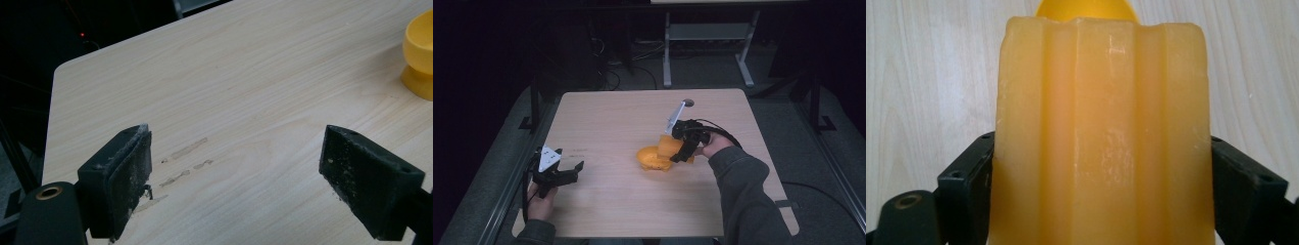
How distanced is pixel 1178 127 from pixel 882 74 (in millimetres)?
233

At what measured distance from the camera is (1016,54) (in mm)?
77

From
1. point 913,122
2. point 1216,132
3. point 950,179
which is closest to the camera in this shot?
point 950,179

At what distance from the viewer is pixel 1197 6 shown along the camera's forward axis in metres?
0.230

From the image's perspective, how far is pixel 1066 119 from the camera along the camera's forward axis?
7.6 centimetres

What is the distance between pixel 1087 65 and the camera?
7.7cm

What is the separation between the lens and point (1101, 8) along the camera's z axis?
165 mm

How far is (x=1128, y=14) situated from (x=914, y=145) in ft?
0.621

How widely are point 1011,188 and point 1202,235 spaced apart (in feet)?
0.192

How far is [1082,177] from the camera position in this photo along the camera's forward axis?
73 mm

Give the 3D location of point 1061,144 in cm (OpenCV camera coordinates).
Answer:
(-0.6, 0.7, 7.5)

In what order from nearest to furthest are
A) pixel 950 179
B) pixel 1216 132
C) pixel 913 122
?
pixel 950 179
pixel 913 122
pixel 1216 132

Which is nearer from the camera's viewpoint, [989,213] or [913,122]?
[989,213]

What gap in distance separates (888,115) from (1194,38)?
0.739 feet

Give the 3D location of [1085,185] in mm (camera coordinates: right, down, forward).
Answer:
(1, 18, 72)

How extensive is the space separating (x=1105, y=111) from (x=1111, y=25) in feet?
0.092

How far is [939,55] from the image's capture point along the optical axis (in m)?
0.205

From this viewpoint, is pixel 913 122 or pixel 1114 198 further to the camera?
pixel 913 122

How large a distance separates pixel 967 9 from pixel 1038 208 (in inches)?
8.06

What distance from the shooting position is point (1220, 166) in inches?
3.05

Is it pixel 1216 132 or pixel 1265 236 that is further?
pixel 1216 132

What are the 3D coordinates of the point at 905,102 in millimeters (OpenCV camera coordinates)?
(-145, -16, 197)

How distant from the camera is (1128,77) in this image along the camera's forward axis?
3.08 inches
